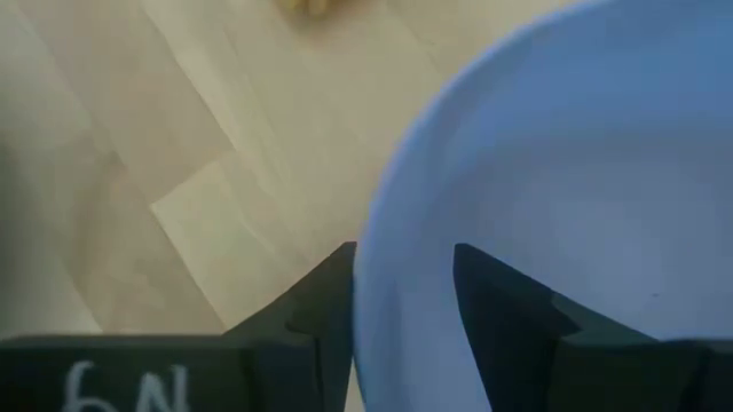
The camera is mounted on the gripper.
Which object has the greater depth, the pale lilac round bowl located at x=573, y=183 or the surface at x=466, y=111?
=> The pale lilac round bowl located at x=573, y=183.
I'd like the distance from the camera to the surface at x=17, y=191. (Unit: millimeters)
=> About 175 mm.
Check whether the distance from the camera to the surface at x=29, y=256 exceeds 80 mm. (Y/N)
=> Y.
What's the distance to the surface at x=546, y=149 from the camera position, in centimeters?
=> About 14.7 cm.
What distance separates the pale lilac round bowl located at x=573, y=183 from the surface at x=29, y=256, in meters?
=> About 0.245 m.
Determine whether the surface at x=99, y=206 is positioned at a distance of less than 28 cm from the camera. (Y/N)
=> Y.
